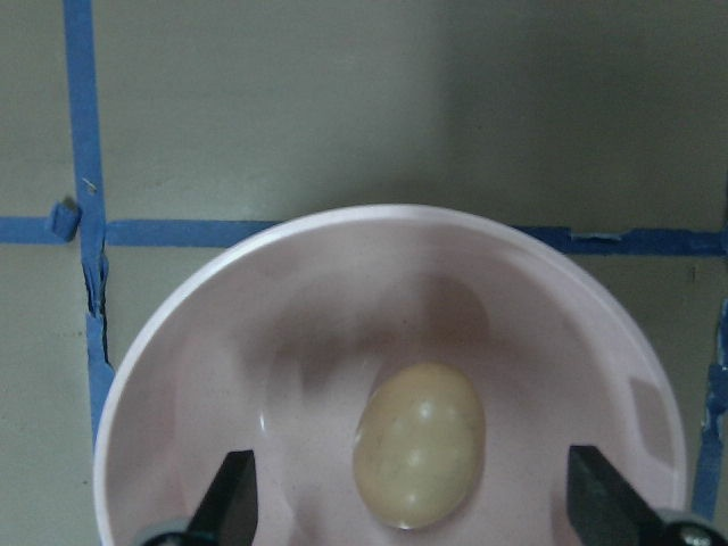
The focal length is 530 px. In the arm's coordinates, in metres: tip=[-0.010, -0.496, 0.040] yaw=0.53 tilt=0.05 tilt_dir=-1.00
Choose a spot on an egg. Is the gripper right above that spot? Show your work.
Egg: pixel (421, 431)
Going straight down, the gripper lands at: (406, 456)
Gap right in the picture ≈ 0.005 m
Gap up in the picture ≈ 0.007 m
Picture right, in the arm's axes = (cos(yaw), sin(yaw)) = (cos(0.53), sin(0.53)) = (0.863, 0.506)
Picture up, in the arm's axes = (-sin(yaw), cos(yaw)) = (-0.506, 0.863)
Move = gap right * picture right + gap up * picture up = 0.005 * (0.863, 0.506) + 0.007 * (-0.506, 0.863) = (0.001, 0.009) m
New position = tip + move = (-0.010, -0.496) + (0.001, 0.009) = (-0.009, -0.487) m
Length of the move = sqrt(0.001^2 + 0.009^2) = 0.009 m
Lined up (within 0.02 m)? 0.009 < 0.02, so yes
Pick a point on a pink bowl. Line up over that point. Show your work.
Pink bowl: pixel (266, 353)
Going straight down, the gripper lands at: (406, 456)
Gap right in the picture ≈ -0.047 m
Gap up in the picture ≈ 0.026 m
Picture right, in the arm's axes = (cos(yaw), sin(yaw)) = (cos(0.53), sin(0.53)) = (0.863, 0.506)
Picture up, in the arm's axes = (-sin(yaw), cos(yaw)) = (-0.506, 0.863)
Move = gap right * picture right + gap up * picture up = -0.047 * (0.863, 0.506) + 0.026 * (-0.506, 0.863) = (-0.054, -0.001) m
New position = tip + move = (-0.010, -0.496) + (-0.054, -0.001) = (-0.064, -0.497) m
Length of the move = sqrt((-0.054)^2 + (-0.001)^2) = 0.054 m
Lined up before moving (within 0.02 m)? 0.054 >= 0.02, so no
